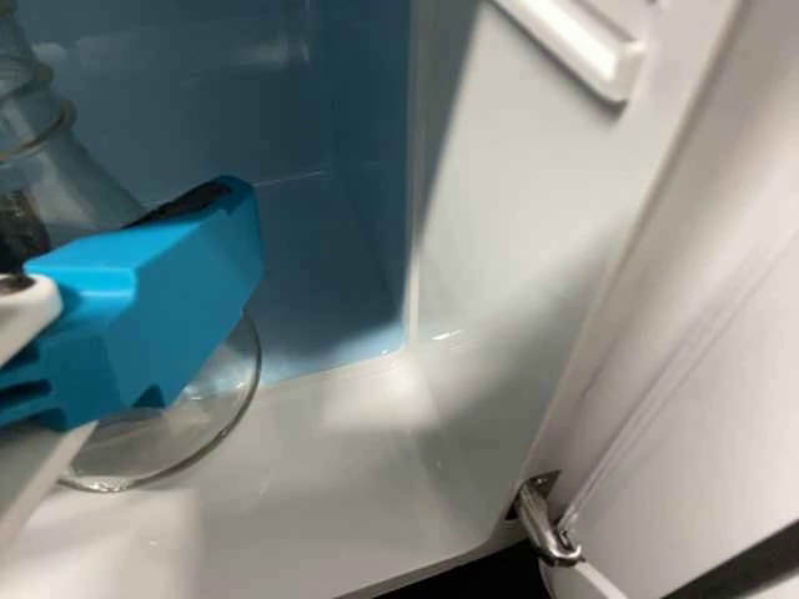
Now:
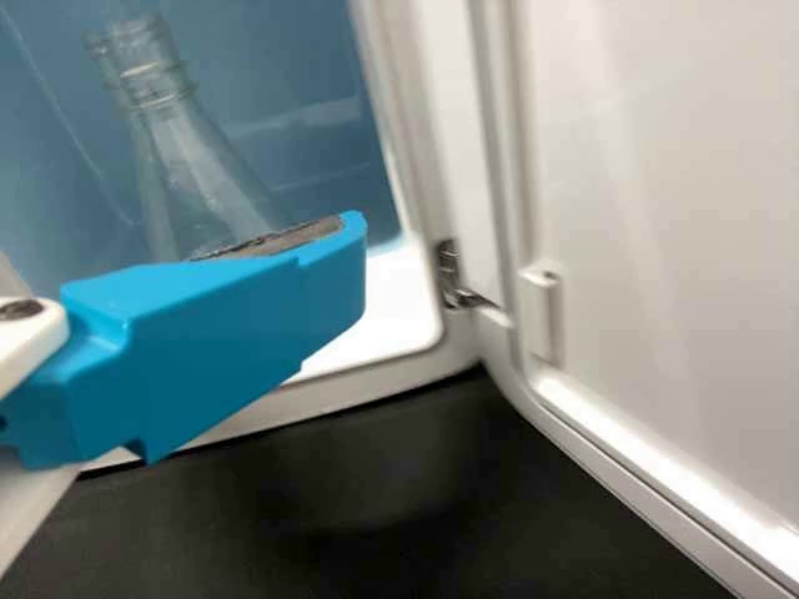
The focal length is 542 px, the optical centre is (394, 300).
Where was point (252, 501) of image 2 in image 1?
out of view
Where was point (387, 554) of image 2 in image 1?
out of view
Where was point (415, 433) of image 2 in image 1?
out of view
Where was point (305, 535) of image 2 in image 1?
out of view
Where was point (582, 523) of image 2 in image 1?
out of view
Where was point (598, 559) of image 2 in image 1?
out of view
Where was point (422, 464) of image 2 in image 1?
out of view
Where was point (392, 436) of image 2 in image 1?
out of view
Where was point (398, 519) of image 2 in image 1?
out of view
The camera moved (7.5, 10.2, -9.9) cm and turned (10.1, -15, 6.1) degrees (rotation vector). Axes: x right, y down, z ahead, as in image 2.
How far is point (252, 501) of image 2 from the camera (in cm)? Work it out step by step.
Same point in image 1: out of view, so can't triangulate
Depth by eye ≈ 23.7 cm
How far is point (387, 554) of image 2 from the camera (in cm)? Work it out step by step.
Same point in image 1: out of view, so can't triangulate
Depth by eye ≈ 20.3 cm
